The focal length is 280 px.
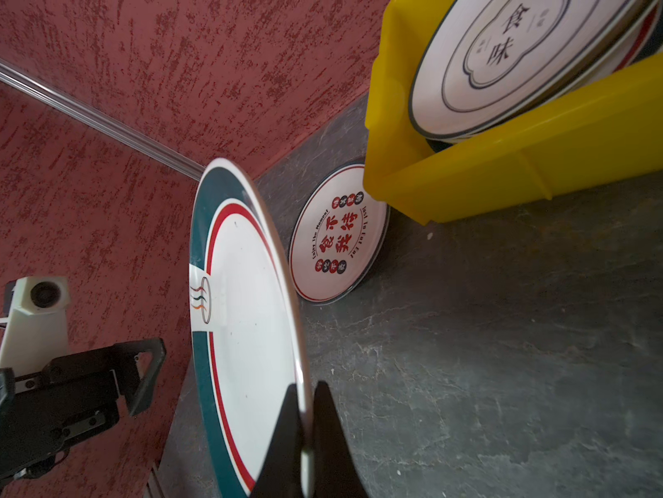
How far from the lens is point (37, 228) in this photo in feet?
1.866

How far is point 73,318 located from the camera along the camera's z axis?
591 mm

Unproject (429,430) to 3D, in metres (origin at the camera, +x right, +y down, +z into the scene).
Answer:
(0.078, 0.138, 0.240)

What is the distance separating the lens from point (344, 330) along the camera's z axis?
342 millimetres

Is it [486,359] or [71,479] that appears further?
[71,479]

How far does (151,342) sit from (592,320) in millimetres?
328

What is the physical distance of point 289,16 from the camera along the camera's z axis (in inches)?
16.39

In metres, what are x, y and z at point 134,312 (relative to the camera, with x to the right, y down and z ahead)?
(-0.515, 0.154, 0.676)

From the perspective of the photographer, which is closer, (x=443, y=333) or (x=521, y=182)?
(x=521, y=182)

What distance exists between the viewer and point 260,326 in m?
0.147

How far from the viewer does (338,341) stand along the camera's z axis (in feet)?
1.129

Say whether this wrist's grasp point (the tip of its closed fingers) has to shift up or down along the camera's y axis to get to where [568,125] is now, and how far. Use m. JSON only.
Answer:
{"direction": "up", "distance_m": 0.107}

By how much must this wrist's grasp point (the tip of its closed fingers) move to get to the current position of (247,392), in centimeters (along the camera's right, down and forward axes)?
(-3.9, 3.1, 6.7)

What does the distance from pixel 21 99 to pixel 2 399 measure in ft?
2.692

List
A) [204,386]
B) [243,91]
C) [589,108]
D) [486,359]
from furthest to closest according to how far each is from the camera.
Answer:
[243,91] → [486,359] → [204,386] → [589,108]

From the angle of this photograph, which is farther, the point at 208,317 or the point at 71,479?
the point at 71,479

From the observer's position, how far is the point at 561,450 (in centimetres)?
18.5

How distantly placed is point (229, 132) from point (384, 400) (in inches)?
25.57

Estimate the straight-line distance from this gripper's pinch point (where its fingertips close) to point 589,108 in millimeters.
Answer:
179

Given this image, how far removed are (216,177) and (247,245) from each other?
39 millimetres

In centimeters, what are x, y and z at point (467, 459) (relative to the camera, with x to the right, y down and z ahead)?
(9.7, 14.2, 21.6)

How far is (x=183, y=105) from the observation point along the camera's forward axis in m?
0.606

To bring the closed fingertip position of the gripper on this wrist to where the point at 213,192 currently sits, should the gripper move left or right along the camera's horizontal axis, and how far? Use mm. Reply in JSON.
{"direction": "left", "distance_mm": 58}

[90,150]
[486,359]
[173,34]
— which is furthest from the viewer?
[90,150]

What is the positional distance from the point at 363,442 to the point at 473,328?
14.7cm

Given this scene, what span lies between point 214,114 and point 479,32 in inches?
21.88

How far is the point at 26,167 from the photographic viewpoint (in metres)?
0.568
